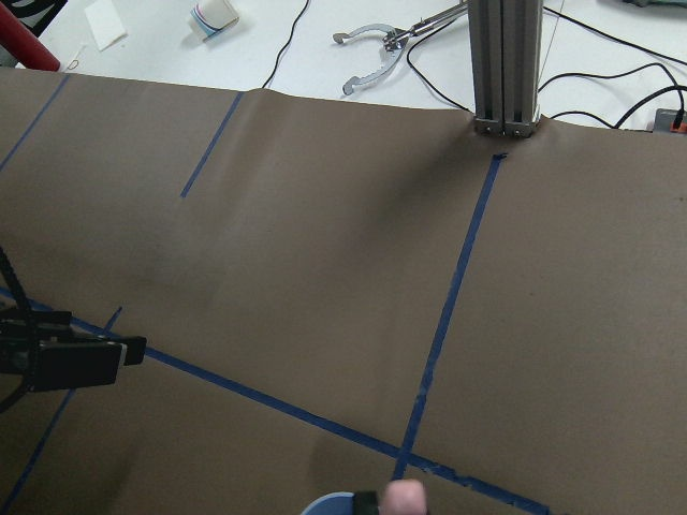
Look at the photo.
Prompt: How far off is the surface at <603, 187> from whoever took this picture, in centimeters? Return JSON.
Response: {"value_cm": 52.0}

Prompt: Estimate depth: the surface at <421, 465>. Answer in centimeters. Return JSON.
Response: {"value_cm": 45.2}

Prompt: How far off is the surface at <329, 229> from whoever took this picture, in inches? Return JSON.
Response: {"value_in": 23.5}

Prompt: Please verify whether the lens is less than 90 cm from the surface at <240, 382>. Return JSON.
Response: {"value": true}

